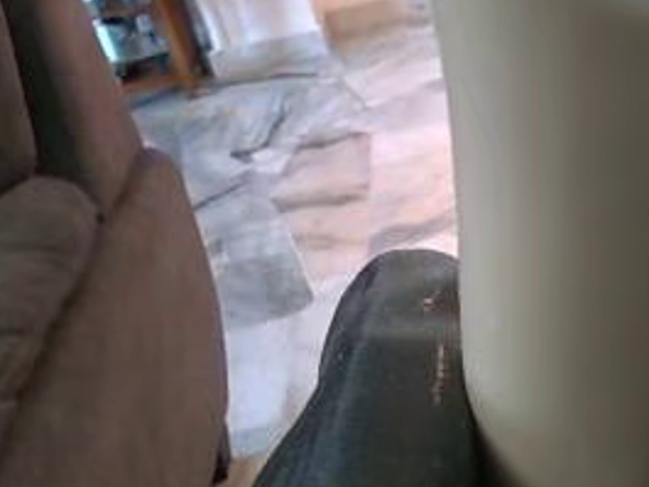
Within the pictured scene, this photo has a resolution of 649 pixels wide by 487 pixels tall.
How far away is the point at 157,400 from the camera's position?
102.2 cm

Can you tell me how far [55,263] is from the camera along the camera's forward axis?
0.916 m

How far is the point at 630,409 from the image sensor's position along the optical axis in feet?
0.197

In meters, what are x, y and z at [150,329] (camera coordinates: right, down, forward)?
(-0.167, 0.084, 1.034)

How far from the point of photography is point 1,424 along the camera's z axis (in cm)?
76.2

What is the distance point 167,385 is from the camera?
105.0 cm

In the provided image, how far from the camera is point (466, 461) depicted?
65 mm

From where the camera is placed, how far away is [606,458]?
0.205ft

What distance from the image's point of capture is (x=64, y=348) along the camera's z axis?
88.8 cm

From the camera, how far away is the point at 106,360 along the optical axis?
93.2 cm

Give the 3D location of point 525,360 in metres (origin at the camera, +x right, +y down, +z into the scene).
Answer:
(0.013, 0.007, 0.062)
